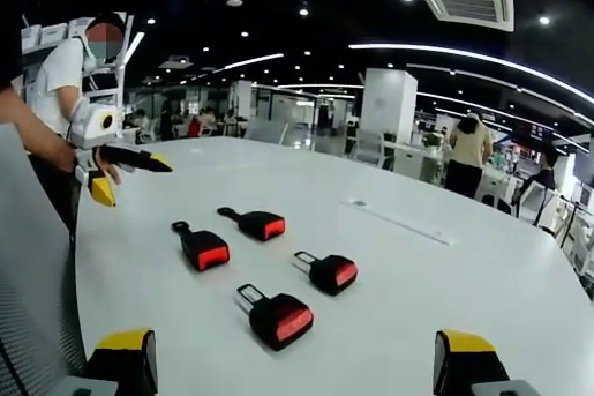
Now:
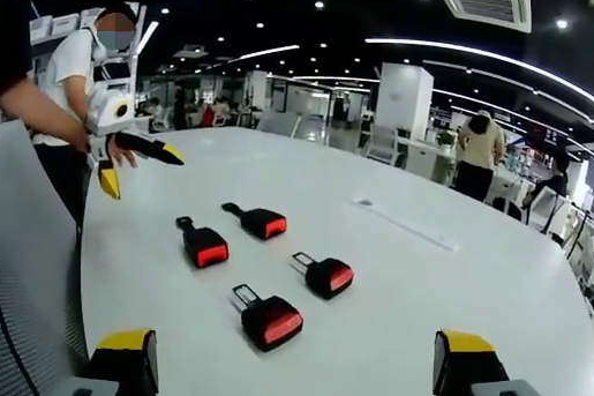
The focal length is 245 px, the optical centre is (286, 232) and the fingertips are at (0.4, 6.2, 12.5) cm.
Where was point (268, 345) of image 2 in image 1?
[280, 343]
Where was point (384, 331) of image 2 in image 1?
[392, 324]
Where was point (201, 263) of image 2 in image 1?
[201, 266]
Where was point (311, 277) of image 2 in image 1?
[315, 274]
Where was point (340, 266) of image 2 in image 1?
[344, 261]
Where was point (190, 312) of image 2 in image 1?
[194, 314]
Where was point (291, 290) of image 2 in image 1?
[296, 288]
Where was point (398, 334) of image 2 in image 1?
[405, 326]
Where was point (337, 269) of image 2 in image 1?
[341, 265]
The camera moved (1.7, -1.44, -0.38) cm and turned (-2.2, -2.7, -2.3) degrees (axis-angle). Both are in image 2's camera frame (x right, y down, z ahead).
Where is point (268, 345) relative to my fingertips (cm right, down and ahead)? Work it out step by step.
Match in image 1: (280, 343)
Lens distortion: small
Without the rotation = (280, 343) rotated by (2.2, 2.7, 2.3) degrees = (287, 332)
Disparity in x = 287 - 268 = 19 px
Pixels from centre = 287 - 286 = 1 px
Depth = (focal length * move right - pixels from centre * move ahead) / disparity = (245 * 1.7 - 1 * (-0.38)) / 19 = (416.5 - (-0.38)) / 19 = 416.88 / 19 = 21.9 cm
Right of the camera ≈ -1.7 cm
Down from the camera ≈ 11.0 cm
Offset = (right, down, depth) - fingertips = (-1.7, 11.0, 21.9) - (0.4, 6.2, 12.5) = (-2.1, 4.8, 9.4) cm
Between the fingers? no
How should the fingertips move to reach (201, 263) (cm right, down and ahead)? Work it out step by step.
Match in image 1: (201, 266)
Lens distortion: small
Without the rotation = (201, 266) rotated by (2.2, 2.7, 2.3) degrees = (213, 253)
Disparity in x = 213 - 201 = 12 px
Pixels from centre = 213 - 286 = -73 px
Depth = (focal length * move right - pixels from centre * move ahead) / disparity = (245 * 1.7 - (-73) * (-0.38)) / 12 = (416.5 - 27.74) / 12 = 388.76 / 12 = 32.4 cm
Right of the camera ≈ -11.8 cm
Down from the camera ≈ 4.4 cm
Offset = (right, down, depth) - fingertips = (-11.8, 4.4, 32.4) - (0.4, 6.2, 12.5) = (-12.2, -1.8, 19.9) cm
Between the fingers? no
